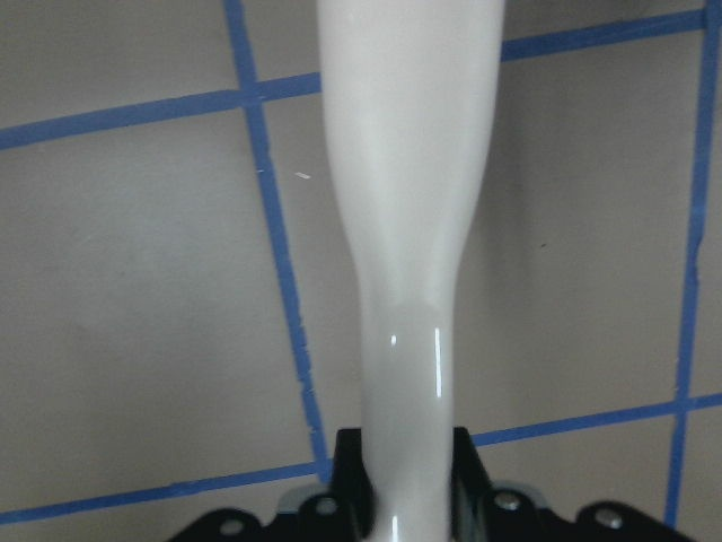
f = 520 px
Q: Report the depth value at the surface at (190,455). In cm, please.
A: I'd estimate 34.3 centimeters.
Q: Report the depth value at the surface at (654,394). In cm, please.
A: I'd estimate 34.8 centimeters.
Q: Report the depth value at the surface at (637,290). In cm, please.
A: I'd estimate 32.2 centimeters.
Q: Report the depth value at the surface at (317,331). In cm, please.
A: I'd estimate 31.8 centimeters.
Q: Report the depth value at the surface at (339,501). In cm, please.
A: I'd estimate 11.4 centimeters.
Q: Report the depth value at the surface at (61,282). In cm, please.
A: I'd estimate 29.8 centimeters.
